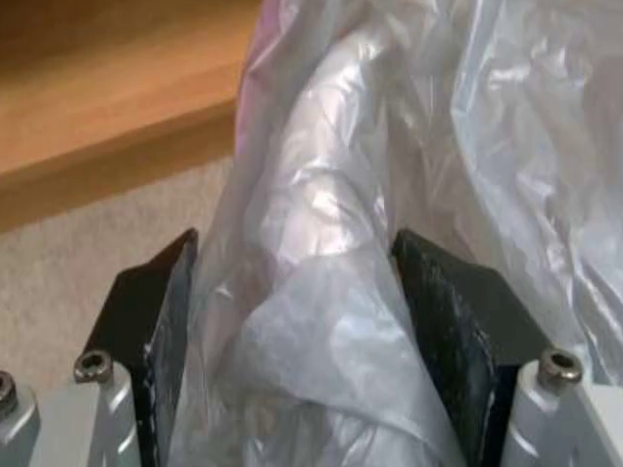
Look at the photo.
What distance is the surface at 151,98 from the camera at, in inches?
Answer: 15.0 inches.
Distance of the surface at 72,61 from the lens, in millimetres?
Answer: 394 millimetres.
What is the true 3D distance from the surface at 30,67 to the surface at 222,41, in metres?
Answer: 0.167 metres.
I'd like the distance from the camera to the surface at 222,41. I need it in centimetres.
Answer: 40.9 centimetres.
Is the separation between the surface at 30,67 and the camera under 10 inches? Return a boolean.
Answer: False
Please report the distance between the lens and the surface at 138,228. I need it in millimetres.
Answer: 400 millimetres.
